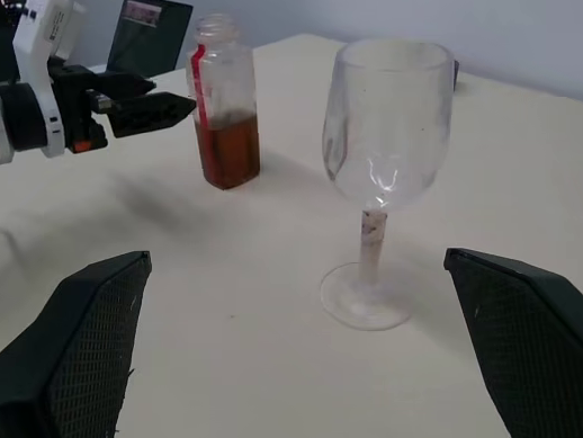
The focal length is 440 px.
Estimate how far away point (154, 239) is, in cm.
38.1
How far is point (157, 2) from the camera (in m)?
0.94
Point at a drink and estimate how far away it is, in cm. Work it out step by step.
Pixel: (229, 143)
Edges: (200, 155), (258, 146)
Span in the image = √((258 - 200)² + (155 - 146)²) = 59 px
Actual span ≈ 5.7 cm
Distance = focal length · actual span / span in the image = 440 · 5.7 / 59 = 42.5 cm
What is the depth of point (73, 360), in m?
0.06
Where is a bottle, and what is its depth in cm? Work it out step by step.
Pixel: (221, 70)
Edges: (214, 15), (233, 187)
Span in the image = √((233 - 214)² + (187 - 15)²) = 173 px
Actual span ≈ 15.5 cm
Distance = focal length · actual span / span in the image = 440 · 15.5 / 173 = 39.4 cm
